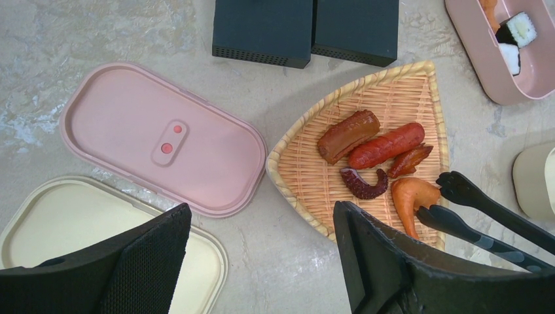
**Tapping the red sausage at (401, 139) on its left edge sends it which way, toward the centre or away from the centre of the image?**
Away from the centre

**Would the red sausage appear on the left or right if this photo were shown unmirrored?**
Right

